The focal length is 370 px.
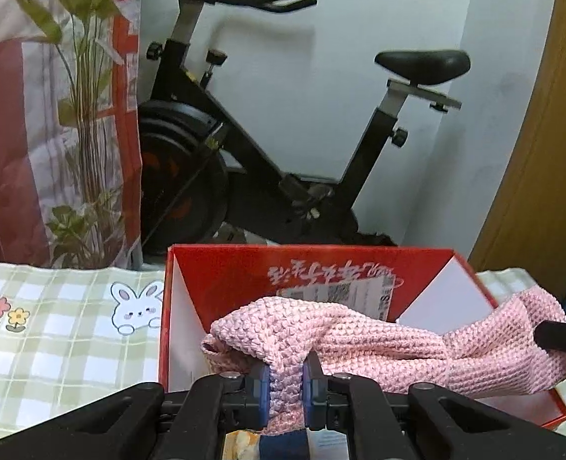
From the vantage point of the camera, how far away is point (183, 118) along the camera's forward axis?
0.971m

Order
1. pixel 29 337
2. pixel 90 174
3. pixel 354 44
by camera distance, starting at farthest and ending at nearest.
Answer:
pixel 354 44 → pixel 90 174 → pixel 29 337

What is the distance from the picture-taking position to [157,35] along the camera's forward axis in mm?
937

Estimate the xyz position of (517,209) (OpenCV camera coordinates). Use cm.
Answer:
(48.5, -5.6, 66.8)

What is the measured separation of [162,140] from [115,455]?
3.407ft

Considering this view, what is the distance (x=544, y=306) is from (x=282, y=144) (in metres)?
1.148

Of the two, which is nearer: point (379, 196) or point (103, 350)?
point (103, 350)

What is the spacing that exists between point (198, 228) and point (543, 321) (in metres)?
1.059

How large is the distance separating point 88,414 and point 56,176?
0.682 m

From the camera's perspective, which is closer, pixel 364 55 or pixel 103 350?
pixel 103 350

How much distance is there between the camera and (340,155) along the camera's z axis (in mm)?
1291

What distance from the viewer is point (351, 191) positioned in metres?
1.045

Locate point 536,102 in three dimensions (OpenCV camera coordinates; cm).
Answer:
(49.7, -26.8, 58.7)

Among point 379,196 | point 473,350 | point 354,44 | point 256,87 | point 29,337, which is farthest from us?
point 379,196

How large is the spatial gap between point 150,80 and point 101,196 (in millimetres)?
394

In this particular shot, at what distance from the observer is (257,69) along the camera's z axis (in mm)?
1165

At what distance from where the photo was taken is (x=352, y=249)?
362 mm

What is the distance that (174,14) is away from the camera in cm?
91.4

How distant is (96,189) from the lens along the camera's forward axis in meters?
0.764

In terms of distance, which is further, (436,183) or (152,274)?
(436,183)

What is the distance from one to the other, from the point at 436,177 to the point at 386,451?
4.082ft

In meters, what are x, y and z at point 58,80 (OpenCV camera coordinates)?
(-0.401, -0.282, 0.549)

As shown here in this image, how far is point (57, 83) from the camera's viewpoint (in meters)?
0.548
